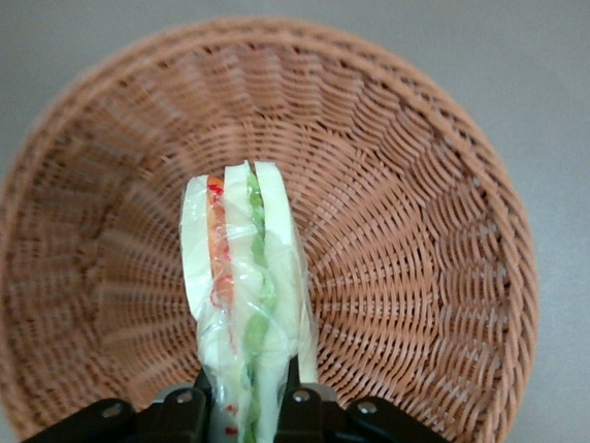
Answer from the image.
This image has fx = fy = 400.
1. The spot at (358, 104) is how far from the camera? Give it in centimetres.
approximately 21.6 centimeters
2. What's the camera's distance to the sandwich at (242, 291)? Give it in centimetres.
approximately 14.3 centimeters
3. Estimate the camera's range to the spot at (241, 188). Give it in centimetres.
approximately 16.5 centimeters
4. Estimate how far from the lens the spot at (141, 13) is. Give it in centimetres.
approximately 26.2 centimeters
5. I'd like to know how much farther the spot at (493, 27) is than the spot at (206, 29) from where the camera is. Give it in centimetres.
approximately 3.8 centimeters
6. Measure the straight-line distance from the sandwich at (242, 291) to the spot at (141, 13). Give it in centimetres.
approximately 21.3 centimeters
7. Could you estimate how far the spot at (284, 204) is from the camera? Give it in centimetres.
approximately 16.2 centimeters
